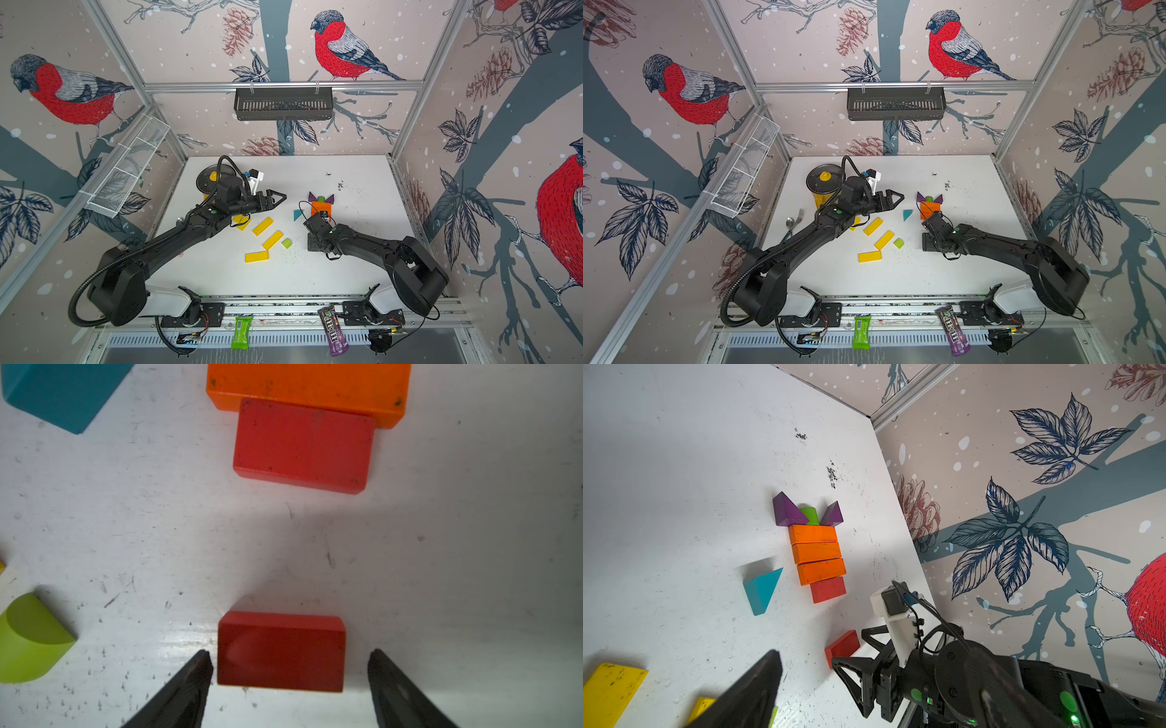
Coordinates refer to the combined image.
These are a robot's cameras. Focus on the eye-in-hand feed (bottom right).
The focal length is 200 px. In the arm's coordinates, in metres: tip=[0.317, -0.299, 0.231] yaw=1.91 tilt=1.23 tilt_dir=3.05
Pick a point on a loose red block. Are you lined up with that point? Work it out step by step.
Loose red block: at (842, 645)
Spot straight below the gripper: (714, 669)
Gap right in the image ≈ 0.164 m
Gap up in the image ≈ 0.034 m
Image right, in the arm's axes = (cos(yaw), sin(yaw)) = (cos(1.91), sin(1.91)) = (-0.333, 0.943)
Image up, in the arm's axes = (-sin(yaw), cos(yaw)) = (-0.943, -0.333)
Move = gap right × image right + gap up × image up = 0.164 × (-0.333, 0.943) + 0.034 × (-0.943, -0.333) = (-0.087, 0.143) m
Goal = tip + move = (0.317, -0.299) + (-0.087, 0.143) = (0.230, -0.156) m
Length of the move = √((-0.087)² + 0.143²) = 0.167 m
Lined up (within 0.02 m)? 0.167 ≥ 0.02, so no
